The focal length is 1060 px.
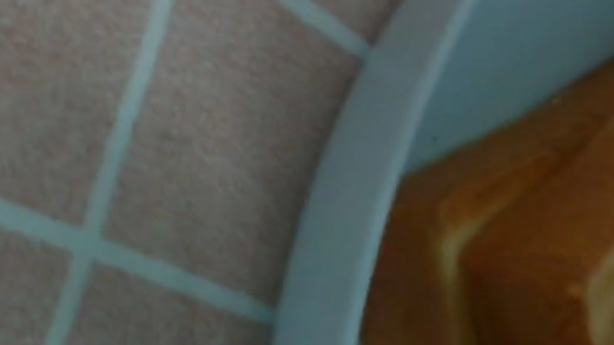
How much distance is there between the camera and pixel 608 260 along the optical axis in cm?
14.0

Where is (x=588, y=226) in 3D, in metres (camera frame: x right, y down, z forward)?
(0.036, 0.007, 0.145)

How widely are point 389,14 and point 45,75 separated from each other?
0.06 meters

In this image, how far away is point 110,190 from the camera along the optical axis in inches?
5.14

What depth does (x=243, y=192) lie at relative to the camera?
0.486 feet

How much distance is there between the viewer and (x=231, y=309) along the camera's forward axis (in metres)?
0.15

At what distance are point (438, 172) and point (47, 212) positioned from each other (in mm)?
59

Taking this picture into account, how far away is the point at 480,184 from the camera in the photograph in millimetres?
150

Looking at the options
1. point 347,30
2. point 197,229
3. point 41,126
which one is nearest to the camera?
point 41,126

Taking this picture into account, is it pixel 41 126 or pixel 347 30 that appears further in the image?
pixel 347 30

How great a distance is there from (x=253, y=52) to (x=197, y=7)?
1.2 cm

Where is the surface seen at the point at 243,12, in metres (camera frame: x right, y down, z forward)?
(-0.009, -0.022, 0.147)

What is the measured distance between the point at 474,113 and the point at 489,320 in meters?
0.04

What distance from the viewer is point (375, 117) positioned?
0.14 m

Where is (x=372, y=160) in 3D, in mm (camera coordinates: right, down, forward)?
(8, -1, 138)

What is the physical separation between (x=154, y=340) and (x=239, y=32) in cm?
4.3

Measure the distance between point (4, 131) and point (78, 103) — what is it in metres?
0.01

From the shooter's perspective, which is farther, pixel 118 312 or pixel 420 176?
pixel 420 176

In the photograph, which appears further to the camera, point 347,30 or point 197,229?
point 347,30

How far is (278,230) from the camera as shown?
156 mm

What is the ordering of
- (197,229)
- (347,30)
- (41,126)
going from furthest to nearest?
(347,30)
(197,229)
(41,126)

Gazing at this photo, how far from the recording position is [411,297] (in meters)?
0.14

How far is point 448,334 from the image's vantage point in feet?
0.46
